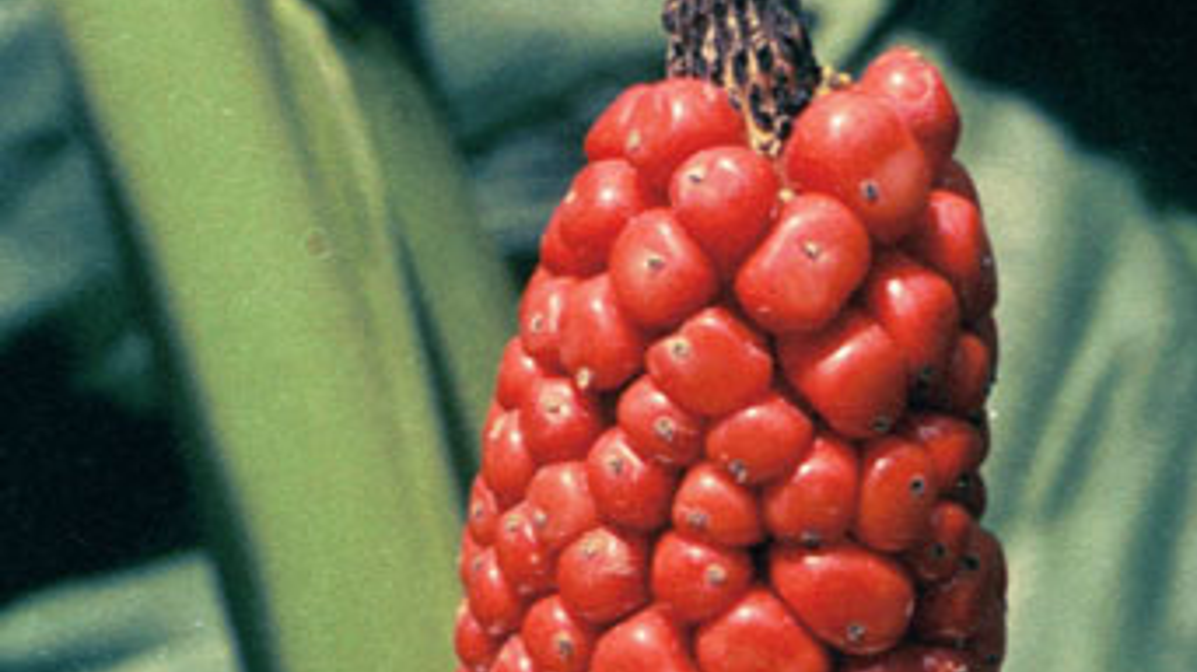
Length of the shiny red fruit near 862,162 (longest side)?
1.2 cm
